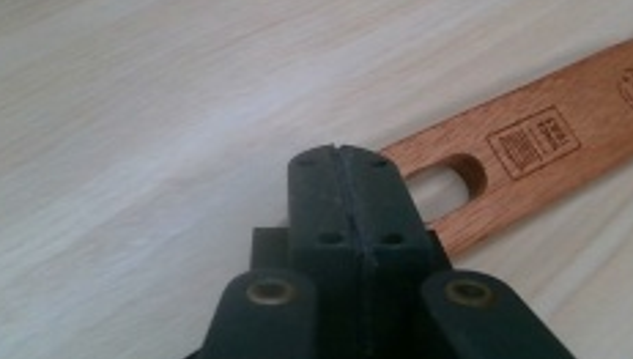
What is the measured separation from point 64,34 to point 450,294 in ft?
0.306

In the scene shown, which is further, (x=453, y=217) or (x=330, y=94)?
(x=330, y=94)

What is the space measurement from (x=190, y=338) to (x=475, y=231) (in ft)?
0.178

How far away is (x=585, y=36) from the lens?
15.5cm

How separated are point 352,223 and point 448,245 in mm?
26

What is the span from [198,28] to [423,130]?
54 mm

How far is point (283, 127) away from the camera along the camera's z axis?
12.3 cm

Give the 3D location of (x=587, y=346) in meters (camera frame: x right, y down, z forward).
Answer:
(0.054, 0.033, 0.122)

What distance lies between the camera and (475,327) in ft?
0.213

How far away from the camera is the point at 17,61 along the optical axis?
0.114 m

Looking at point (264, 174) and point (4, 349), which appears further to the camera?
point (264, 174)

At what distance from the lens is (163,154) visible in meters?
0.115

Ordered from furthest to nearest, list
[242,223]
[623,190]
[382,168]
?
[623,190]
[242,223]
[382,168]

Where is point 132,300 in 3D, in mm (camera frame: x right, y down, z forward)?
(-32, 21, 103)

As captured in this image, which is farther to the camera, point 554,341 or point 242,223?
point 242,223

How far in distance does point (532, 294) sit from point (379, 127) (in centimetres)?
4.6

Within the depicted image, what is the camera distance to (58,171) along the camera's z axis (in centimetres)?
10.8

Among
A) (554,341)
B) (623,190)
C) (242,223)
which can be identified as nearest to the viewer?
(554,341)

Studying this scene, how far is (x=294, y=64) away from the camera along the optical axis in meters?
0.130

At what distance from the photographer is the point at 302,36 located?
13.3 cm

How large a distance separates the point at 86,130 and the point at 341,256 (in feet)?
0.207

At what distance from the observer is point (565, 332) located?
0.122m

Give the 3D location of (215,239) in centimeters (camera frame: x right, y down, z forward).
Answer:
(-1.9, 1.1, 11.1)
